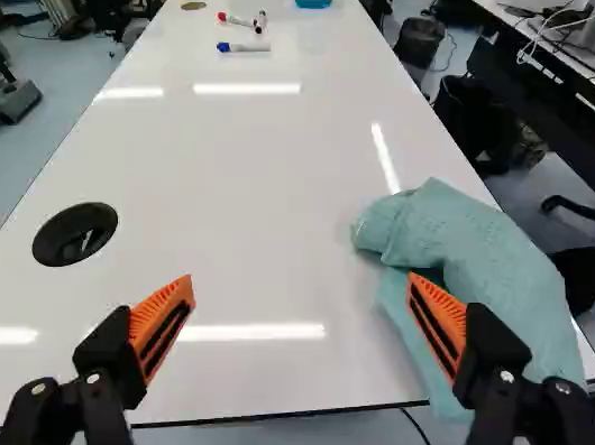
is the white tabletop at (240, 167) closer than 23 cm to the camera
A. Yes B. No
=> B
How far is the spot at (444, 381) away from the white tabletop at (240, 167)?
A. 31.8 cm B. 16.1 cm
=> A
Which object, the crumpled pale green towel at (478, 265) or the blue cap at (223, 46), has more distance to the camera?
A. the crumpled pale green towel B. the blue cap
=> B
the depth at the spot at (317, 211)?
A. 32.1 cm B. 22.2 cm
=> A
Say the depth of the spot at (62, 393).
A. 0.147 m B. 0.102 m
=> B
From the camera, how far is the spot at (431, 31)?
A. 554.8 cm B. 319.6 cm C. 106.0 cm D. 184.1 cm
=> D
